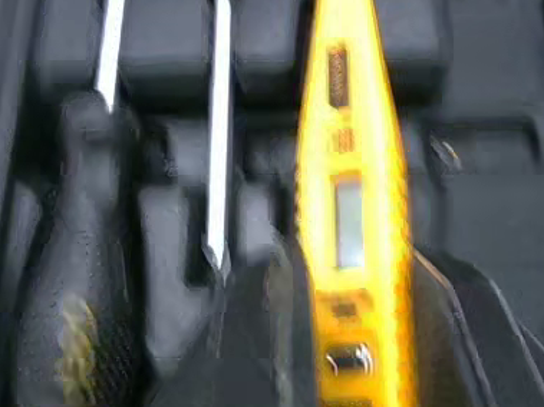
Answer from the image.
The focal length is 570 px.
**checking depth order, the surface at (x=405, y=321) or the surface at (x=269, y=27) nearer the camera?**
the surface at (x=405, y=321)

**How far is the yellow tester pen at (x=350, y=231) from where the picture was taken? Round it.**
4 inches

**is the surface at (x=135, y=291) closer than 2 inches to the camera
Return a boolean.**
false

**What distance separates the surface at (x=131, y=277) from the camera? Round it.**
4 inches

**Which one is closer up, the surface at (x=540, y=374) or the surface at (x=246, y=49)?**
the surface at (x=540, y=374)

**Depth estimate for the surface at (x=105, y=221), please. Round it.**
4 inches

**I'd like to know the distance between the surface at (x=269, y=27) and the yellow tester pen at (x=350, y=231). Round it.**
2 inches

